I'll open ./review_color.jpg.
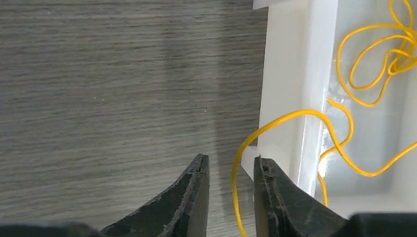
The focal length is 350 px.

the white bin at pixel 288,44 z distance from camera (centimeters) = 15.5
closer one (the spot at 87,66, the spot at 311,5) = spot at 311,5
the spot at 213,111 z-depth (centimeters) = 20.3
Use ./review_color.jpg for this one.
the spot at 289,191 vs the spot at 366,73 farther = spot at 366,73
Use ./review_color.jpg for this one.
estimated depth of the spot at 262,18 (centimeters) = 19.6
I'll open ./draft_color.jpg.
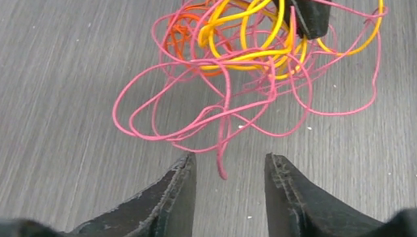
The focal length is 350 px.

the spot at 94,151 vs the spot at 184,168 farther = spot at 94,151
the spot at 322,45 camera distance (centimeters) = 32.6
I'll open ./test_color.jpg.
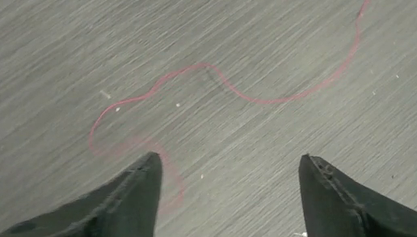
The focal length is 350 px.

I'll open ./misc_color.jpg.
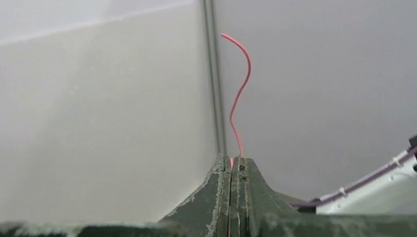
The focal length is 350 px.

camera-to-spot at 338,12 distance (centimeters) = 80.6
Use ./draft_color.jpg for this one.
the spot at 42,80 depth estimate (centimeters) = 37.7
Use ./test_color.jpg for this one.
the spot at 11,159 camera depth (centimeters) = 33.0
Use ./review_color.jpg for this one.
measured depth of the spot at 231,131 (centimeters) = 20.8
